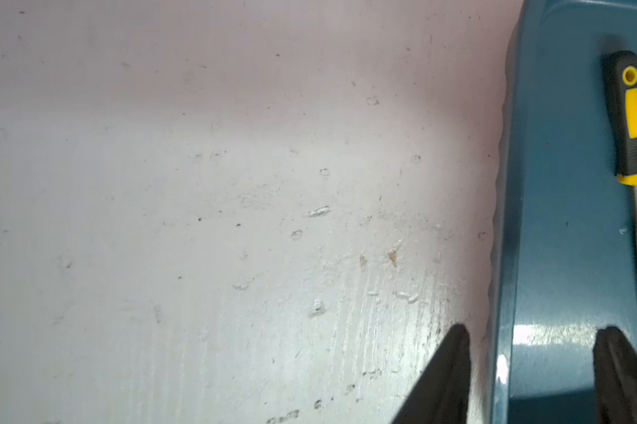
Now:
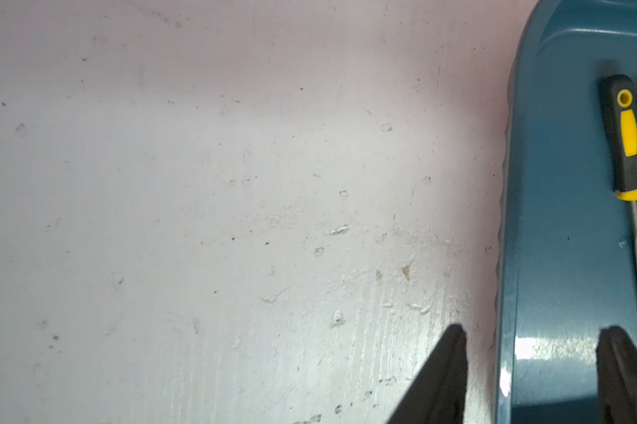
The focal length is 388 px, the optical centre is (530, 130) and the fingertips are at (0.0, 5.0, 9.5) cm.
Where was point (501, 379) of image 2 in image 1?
[497, 374]
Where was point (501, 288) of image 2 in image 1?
[499, 277]
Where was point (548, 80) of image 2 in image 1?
[549, 54]
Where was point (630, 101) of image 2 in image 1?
[636, 79]
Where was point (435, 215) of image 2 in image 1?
[425, 197]
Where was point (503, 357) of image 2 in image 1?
[500, 351]
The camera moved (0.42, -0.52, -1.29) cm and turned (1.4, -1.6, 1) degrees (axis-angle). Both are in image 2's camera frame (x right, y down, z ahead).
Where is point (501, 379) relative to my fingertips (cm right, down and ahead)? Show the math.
Match in image 1: (497, 374)
Lens distortion: small
Without the rotation = (497, 374) rotated by (-1.4, 1.6, -1) degrees = (512, 387)
Parallax in x = 512 - 501 = 11 px
Pixels from centre = 512 - 530 = -18 px
Depth = (focal length × move right - pixels from centre × move ahead) / parallax = (388 × 0.42 - (-18) × (-1.29)) / 11 = (162.96 - 23.22) / 11 = 139.74 / 11 = 12.7 cm
Right of the camera ≈ -1.0 cm
Down from the camera ≈ 7.7 cm
From the fingertips = (right, down, depth) - fingertips = (-1.0, 7.7, 12.7) - (0.0, 5.0, 9.5) = (-1.0, 2.7, 3.2) cm
Between the fingers? no
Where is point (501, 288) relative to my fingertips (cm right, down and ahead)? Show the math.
Match in image 1: (499, 277)
Lens distortion: small
Without the rotation = (499, 277) rotated by (-1.4, 1.6, -1) degrees = (512, 288)
Parallax in x = 512 - 501 = 11 px
Pixels from centre = 512 - 530 = -18 px
Depth = (focal length × move right - pixels from centre × move ahead) / parallax = (388 × 0.42 - (-18) × (-1.29)) / 11 = (162.96 - 23.22) / 11 = 139.74 / 11 = 12.7 cm
Right of the camera ≈ -0.9 cm
Down from the camera ≈ 4.8 cm
From the fingertips = (right, down, depth) - fingertips = (-0.9, 4.8, 12.7) - (0.0, 5.0, 9.5) = (-0.9, -0.2, 3.2) cm
Between the fingers? no
